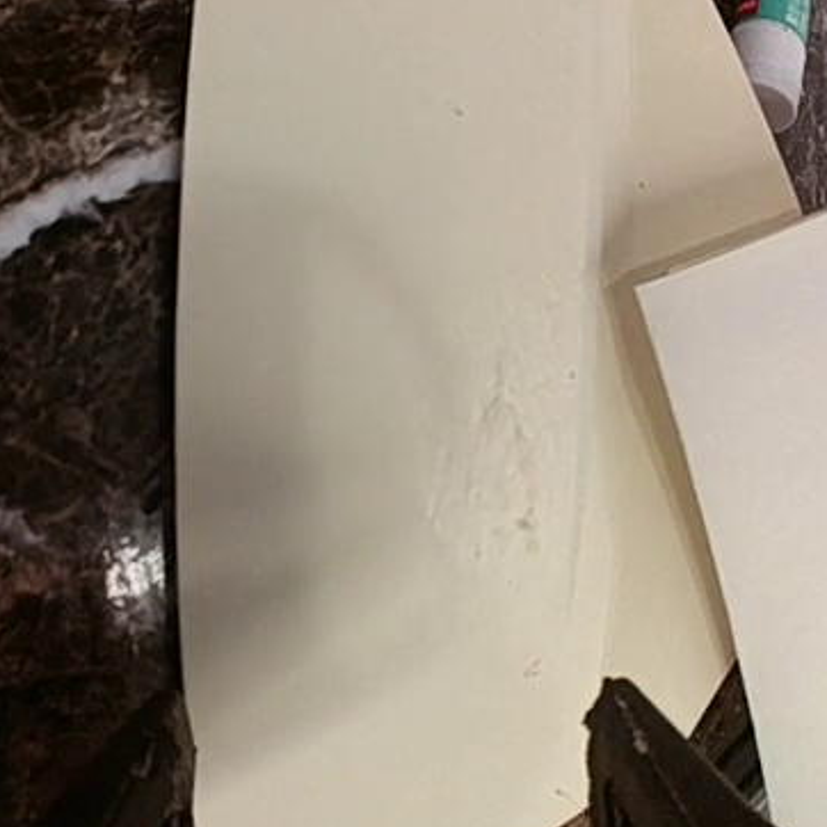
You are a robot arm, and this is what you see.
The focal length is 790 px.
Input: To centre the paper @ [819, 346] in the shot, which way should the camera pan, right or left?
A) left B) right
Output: B) right
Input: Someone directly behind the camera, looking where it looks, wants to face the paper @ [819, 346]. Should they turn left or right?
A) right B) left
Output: A) right
